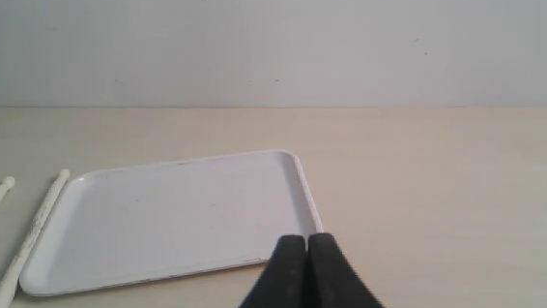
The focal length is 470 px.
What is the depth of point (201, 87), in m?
0.719
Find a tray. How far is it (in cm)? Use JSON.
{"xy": [125, 226], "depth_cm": 46.6}
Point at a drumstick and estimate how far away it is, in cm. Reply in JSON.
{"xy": [7, 184], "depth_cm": 55.3}
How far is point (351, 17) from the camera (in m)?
0.638
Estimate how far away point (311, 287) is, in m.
0.097
